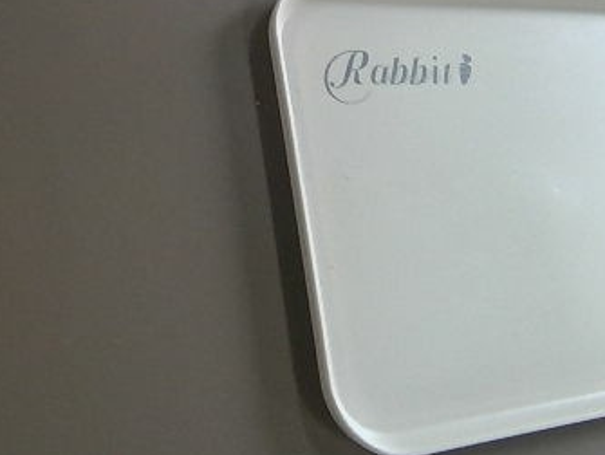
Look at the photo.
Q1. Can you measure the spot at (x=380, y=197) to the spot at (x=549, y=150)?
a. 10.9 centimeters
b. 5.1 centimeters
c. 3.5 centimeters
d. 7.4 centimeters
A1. a

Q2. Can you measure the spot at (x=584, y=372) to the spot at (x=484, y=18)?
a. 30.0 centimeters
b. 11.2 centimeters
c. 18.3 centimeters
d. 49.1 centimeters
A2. c

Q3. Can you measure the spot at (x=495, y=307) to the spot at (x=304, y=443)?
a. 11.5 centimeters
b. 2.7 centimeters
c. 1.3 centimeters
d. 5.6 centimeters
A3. a

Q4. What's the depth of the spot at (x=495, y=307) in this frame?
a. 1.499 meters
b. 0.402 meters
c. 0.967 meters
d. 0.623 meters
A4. b

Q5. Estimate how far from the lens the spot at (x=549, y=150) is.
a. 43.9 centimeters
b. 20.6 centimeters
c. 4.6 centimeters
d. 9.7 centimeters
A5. a

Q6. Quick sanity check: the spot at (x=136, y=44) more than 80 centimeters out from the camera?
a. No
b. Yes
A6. a

